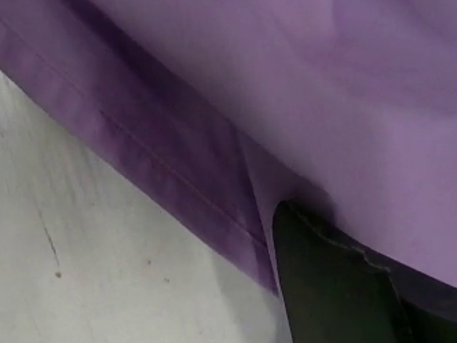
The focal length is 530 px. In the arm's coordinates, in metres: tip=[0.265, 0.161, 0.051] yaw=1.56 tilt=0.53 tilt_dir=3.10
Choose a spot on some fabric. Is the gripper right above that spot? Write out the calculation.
Fabric: pixel (124, 106)
Where the gripper would land: (130, 175)
Offset right in the image: about -0.002 m
Offset up in the image: about 0.023 m
Image right, in the arm's axes = (cos(yaw), sin(yaw)) = (cos(1.56), sin(1.56)) = (0.011, 1.000)
Image up, in the arm's axes = (-sin(yaw), cos(yaw)) = (-1.000, 0.011)
Move = offset right * image right + offset up * image up = -0.002 * (0.011, 1.000) + 0.023 * (-1.000, 0.011) = (-0.023, -0.002) m
New position = tip + move = (0.265, 0.161) + (-0.023, -0.002) = (0.242, 0.159) m
Length of the move = sqrt((-0.023)^2 + (-0.002)^2) = 0.023 m
Lined up (within 0.02 m)? 0.023 >= 0.02, so no
